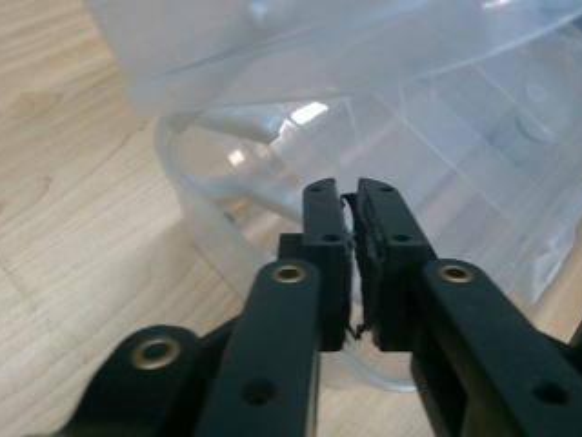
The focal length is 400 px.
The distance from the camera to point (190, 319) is 0.263 m.
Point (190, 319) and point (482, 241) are 0.241 m apart.
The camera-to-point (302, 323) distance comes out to 0.062 m.
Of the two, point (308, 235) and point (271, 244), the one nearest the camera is point (308, 235).
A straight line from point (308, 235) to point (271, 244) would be 0.205 m long.
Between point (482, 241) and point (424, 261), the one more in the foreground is point (424, 261).
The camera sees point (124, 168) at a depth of 0.303 m.
